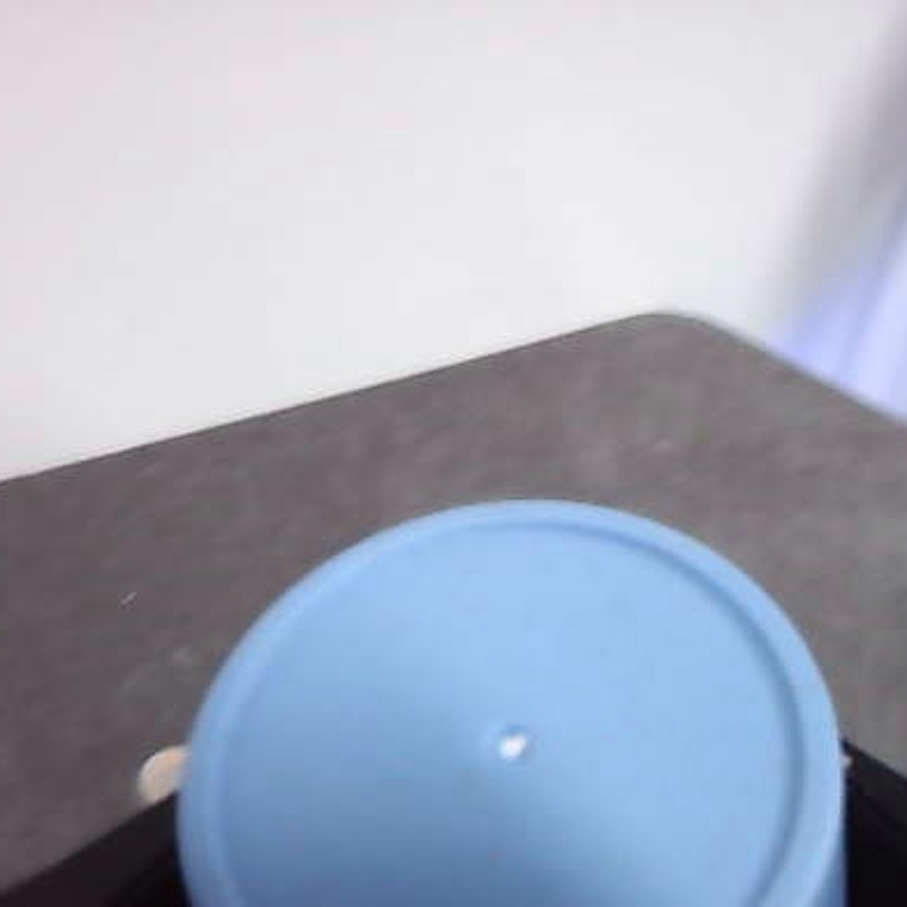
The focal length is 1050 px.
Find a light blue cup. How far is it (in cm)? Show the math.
Position in the image: (512, 799)
Opposite edges: (179, 806), (841, 806)
Size in pixels = 841 - 179 = 662 px
Real size ≈ 5.6 cm
Distance = focal length · real size / size in pixels = 1050 · 5.6 / 662 = 8.9 cm
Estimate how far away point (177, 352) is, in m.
0.650
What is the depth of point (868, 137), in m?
0.992
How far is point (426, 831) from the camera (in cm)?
8.6
